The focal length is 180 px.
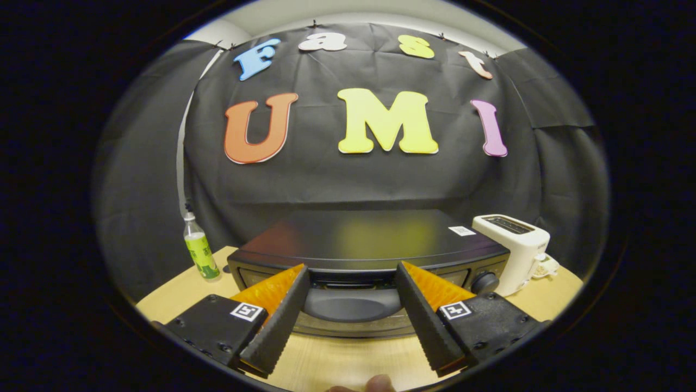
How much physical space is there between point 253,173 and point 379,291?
53.8 centimetres

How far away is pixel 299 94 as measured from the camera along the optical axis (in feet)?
1.645

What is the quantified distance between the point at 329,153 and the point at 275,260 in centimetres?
42.4

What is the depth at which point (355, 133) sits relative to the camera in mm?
515

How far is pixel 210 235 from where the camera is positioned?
51.3cm

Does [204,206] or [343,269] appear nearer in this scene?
[343,269]

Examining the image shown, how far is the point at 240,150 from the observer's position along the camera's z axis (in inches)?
19.23

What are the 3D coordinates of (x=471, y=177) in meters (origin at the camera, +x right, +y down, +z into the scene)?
(0.425, -0.086, 0.517)

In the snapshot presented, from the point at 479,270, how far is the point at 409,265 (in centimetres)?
9.0

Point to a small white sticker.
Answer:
(462, 231)

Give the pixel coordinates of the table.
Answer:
(348, 362)

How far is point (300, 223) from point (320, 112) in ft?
1.461

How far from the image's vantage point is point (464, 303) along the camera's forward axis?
61mm

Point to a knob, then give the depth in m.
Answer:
(484, 283), 0.123 m

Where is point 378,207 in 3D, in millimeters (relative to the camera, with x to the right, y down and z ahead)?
(75, 28, 509)

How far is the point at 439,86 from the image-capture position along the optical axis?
513 millimetres

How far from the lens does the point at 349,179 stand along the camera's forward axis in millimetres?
510

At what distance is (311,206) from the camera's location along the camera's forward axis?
50.4 centimetres

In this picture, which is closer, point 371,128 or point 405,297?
point 405,297
